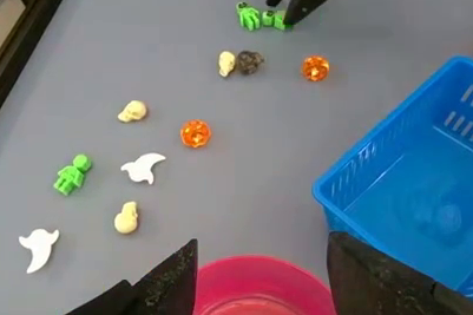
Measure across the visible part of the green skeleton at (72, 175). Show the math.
Actual span ~ 3.4 cm
Edges: (58, 190), (89, 159)
Apparent span = sqrt((89 - 58)**2 + (190 - 159)**2) = 44 px
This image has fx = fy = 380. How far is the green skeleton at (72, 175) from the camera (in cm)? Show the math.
Depth = focal length * actual span / apparent span = 380 * 3.4 / 44 = 29.4 cm
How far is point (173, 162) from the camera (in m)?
0.312
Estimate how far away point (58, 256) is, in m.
0.283
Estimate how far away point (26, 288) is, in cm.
27.4
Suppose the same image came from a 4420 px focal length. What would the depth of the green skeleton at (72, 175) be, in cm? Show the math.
Depth = focal length * actual span / apparent span = 4420 * 3.4 / 44 = 341.5 cm
